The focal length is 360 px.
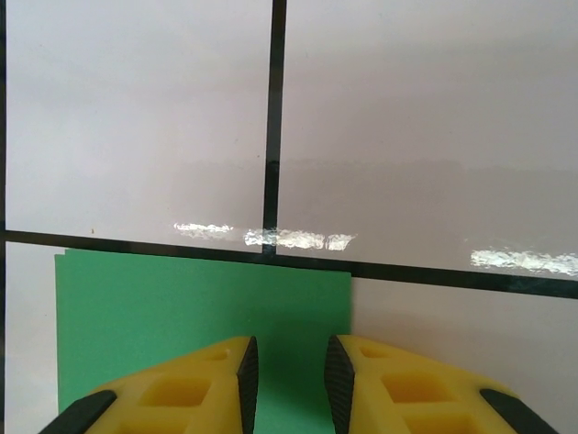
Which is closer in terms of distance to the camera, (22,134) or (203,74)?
(203,74)

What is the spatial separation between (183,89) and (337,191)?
0.053 meters

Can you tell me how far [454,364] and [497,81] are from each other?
0.065 meters

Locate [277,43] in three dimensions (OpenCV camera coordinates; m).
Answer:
(-0.003, -0.045, 0.094)

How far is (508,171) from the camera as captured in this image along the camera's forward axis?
8.0cm

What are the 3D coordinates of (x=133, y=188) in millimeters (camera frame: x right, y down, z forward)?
(-47, -9, 109)

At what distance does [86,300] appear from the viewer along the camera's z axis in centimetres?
11.5

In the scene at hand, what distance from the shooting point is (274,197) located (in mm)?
96

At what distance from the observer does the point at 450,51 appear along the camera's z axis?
82 mm

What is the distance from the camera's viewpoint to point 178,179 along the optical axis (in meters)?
0.104

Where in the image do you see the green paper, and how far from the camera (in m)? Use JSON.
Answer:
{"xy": [179, 300], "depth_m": 0.105}

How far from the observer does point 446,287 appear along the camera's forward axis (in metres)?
0.084

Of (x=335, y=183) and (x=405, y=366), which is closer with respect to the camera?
(x=405, y=366)

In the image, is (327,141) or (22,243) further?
(22,243)

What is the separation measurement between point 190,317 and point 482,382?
0.075m

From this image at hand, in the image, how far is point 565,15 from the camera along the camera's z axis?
2.99 inches

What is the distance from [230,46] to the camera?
0.098 m

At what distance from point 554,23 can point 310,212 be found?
66mm
